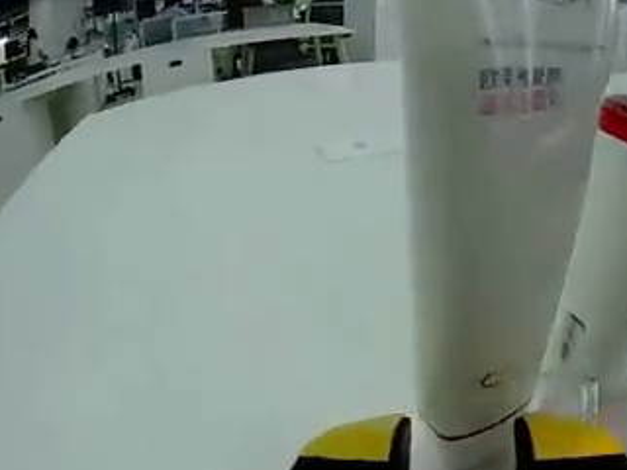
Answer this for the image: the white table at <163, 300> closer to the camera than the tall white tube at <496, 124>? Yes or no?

No.

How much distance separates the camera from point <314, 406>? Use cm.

It's 17.6 cm away.

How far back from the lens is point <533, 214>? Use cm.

About 8.1 cm.

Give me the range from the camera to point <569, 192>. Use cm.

About 8.1 cm.

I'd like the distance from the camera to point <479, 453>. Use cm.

That's 12.3 cm.

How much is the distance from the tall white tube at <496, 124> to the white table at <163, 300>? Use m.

I get 0.236 m.

